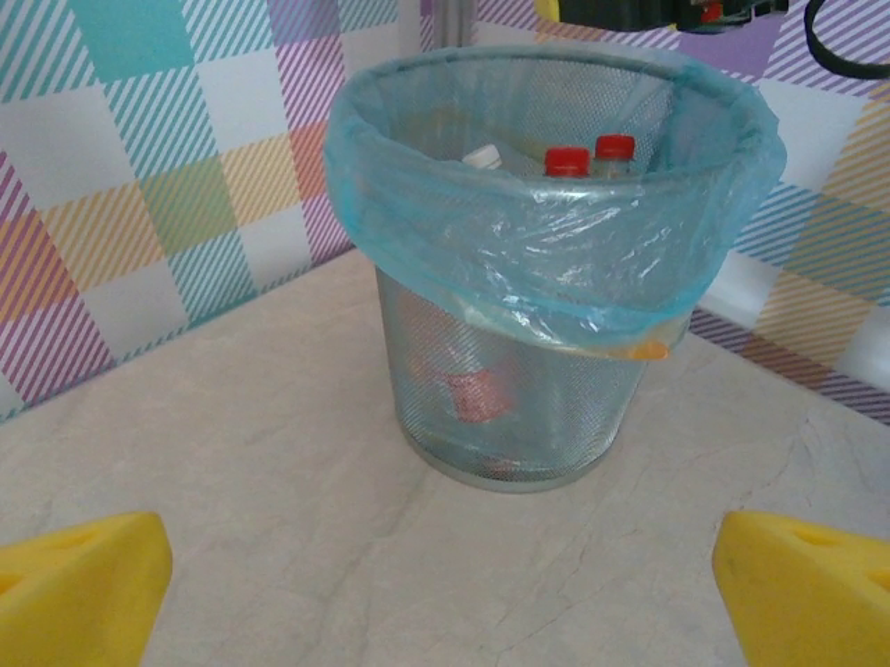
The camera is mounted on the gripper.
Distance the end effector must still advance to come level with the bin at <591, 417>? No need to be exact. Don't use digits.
twenty-seven centimetres

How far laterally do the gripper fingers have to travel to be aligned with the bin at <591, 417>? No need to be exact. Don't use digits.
right: twelve centimetres

